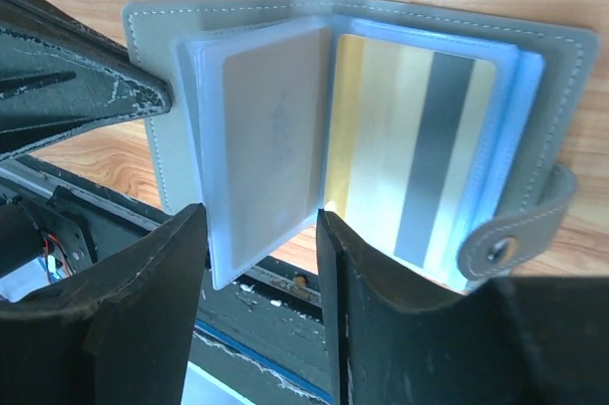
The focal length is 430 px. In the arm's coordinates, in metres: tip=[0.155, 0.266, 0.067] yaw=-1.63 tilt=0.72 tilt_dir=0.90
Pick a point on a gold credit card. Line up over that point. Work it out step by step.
Gold credit card: pixel (377, 136)
Spot straight below the gripper: (305, 180)
Error right in the picture ≈ 0.022 m
Error up in the picture ≈ 0.020 m
Picture right, in the arm's axes = (cos(yaw), sin(yaw)) = (cos(-1.63), sin(-1.63)) = (-0.059, -0.998)
Picture up, in the arm's axes = (-sin(yaw), cos(yaw)) = (0.998, -0.059)
Move = error right × picture right + error up × picture up = 0.022 × (-0.059, -0.998) + 0.020 × (0.998, -0.059) = (0.019, -0.023) m
New position = tip + move = (0.155, 0.266) + (0.019, -0.023) = (0.174, 0.243) m
Length of the move = √(0.019² + (-0.023)²) = 0.030 m
Lined up to begin with (within 0.02 m)? 0.030 ≥ 0.02, so no
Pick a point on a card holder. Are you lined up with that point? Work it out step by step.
Card holder: pixel (561, 77)
Spot straight below the gripper: (305, 180)
Error right in the picture ≈ 0.073 m
Error up in the picture ≈ 0.049 m
Picture right, in the arm's axes = (cos(yaw), sin(yaw)) = (cos(-1.63), sin(-1.63)) = (-0.059, -0.998)
Picture up, in the arm's axes = (-sin(yaw), cos(yaw)) = (0.998, -0.059)
Move = error right × picture right + error up × picture up = 0.073 × (-0.059, -0.998) + 0.049 × (0.998, -0.059) = (0.045, -0.076) m
New position = tip + move = (0.155, 0.266) + (0.045, -0.076) = (0.200, 0.190) m
Length of the move = √(0.045² + (-0.076)²) = 0.088 m
Lined up (within 0.02 m)? 0.088 ≥ 0.02, so no
